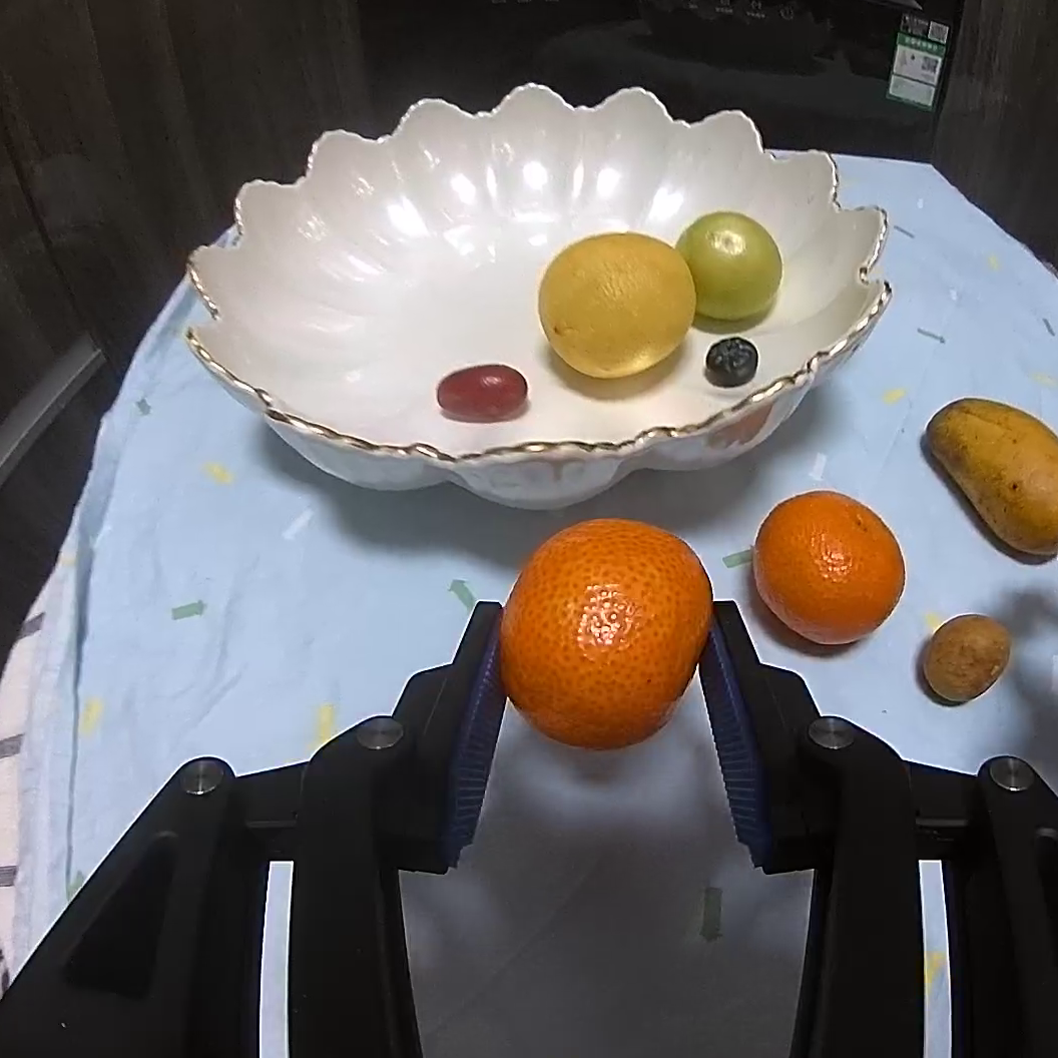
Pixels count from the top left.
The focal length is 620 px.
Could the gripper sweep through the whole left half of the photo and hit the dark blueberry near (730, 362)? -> no
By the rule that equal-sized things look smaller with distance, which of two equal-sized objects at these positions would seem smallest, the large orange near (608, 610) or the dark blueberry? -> the dark blueberry
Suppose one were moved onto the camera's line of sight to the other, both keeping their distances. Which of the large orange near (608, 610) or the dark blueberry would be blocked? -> the dark blueberry
